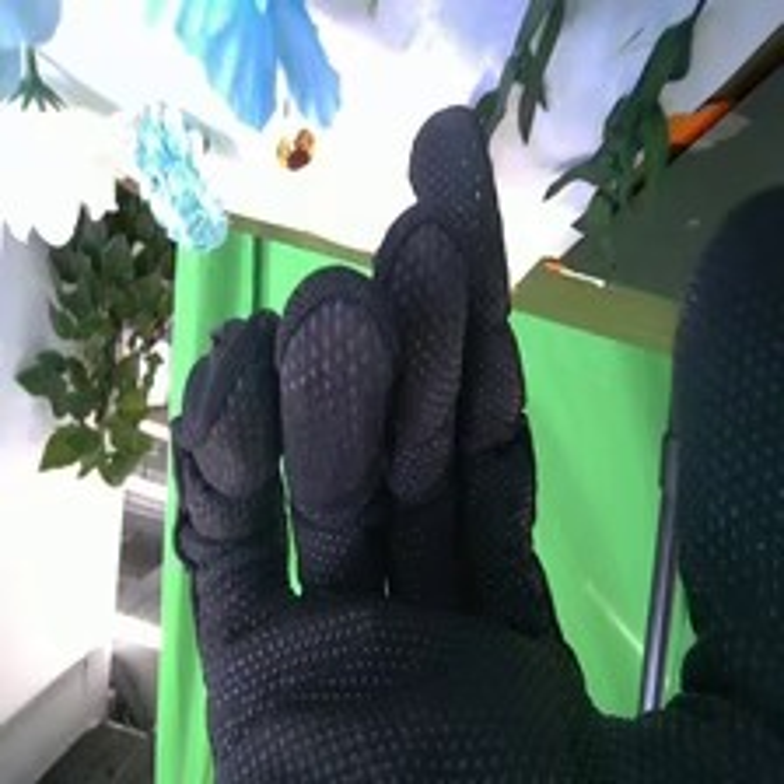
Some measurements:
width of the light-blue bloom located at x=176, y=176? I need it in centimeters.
2.6
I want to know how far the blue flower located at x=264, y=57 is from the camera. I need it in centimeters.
7.4
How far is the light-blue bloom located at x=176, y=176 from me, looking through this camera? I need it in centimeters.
17.9
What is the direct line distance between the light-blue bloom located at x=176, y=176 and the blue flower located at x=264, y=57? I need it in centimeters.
13.1
